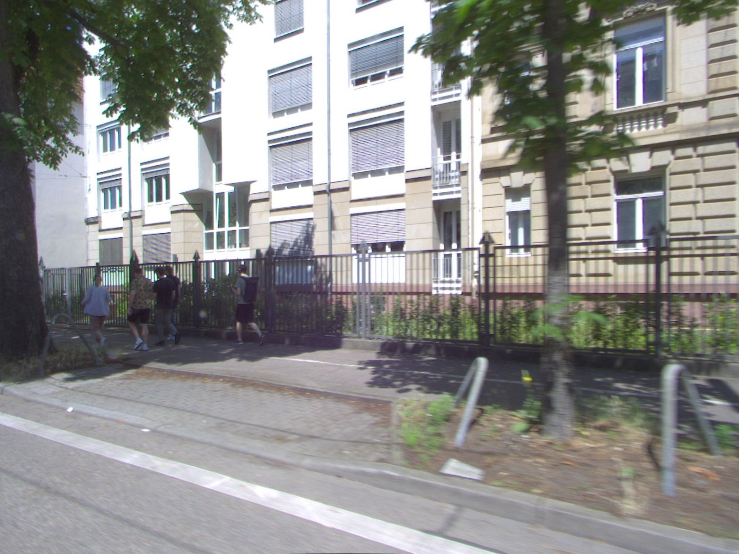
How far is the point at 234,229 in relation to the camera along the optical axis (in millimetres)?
19900

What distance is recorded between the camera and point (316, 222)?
1711 centimetres

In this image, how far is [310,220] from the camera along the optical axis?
56.8 ft

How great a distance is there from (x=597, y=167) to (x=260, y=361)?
20.5ft

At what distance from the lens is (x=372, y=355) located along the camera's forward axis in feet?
28.9

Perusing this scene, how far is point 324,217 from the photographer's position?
1698 cm

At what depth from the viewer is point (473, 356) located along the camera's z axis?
825 cm

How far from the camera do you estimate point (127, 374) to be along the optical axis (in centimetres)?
758

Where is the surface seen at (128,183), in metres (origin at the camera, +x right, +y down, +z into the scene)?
(-12.33, -4.61, 22.56)

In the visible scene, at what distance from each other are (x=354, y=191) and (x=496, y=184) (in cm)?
506

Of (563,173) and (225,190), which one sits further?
(225,190)

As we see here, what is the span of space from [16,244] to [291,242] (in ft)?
34.2

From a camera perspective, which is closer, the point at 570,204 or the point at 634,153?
the point at 634,153

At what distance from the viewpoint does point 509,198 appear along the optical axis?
46.3 ft

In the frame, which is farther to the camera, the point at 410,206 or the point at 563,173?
the point at 410,206

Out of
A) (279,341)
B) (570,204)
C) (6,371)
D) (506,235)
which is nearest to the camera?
(570,204)

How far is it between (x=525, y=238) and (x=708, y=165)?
4.88 m

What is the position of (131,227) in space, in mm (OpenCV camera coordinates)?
(-12027, -2395, 22293)

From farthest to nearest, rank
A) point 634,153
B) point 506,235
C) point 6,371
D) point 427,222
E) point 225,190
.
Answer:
point 225,190 → point 427,222 → point 506,235 → point 6,371 → point 634,153

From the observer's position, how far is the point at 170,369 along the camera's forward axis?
7.71 meters

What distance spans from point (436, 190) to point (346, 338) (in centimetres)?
665

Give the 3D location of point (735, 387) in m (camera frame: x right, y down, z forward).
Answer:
(4.81, 1.40, 6.25)

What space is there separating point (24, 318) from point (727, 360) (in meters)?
11.4
